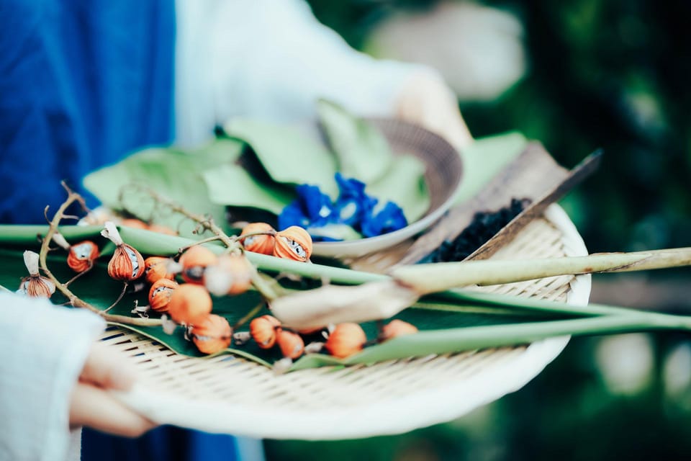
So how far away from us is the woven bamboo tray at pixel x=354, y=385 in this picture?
12.3 inches

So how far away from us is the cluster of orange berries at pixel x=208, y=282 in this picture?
12.0 inches

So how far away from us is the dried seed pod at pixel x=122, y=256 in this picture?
13.6 inches

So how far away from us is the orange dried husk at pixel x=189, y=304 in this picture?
12.2 inches

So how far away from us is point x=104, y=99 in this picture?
20.4 inches

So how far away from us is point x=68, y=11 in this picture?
19.2 inches

